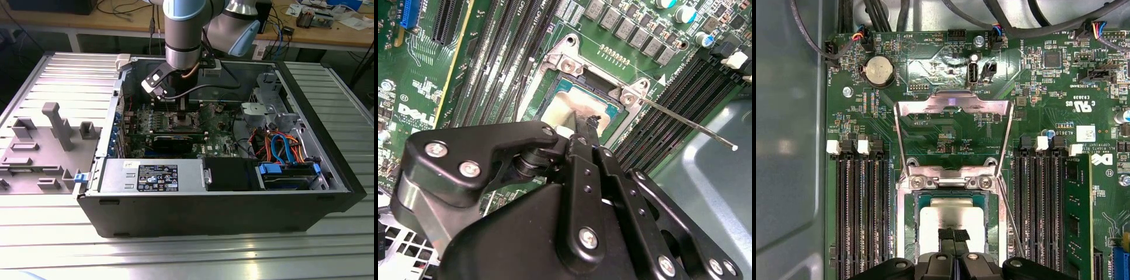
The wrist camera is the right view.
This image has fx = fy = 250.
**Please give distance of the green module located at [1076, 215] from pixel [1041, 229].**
Around 27 millimetres.

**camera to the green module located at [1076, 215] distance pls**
Approximately 152 millimetres.

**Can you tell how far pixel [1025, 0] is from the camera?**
Its depth is about 191 millimetres.

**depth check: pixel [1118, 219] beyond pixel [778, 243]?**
Yes.

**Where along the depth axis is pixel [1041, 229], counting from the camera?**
Looks like 169 millimetres.

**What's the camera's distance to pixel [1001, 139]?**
Around 174 millimetres.

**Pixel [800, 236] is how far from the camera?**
Maybe 147 millimetres.

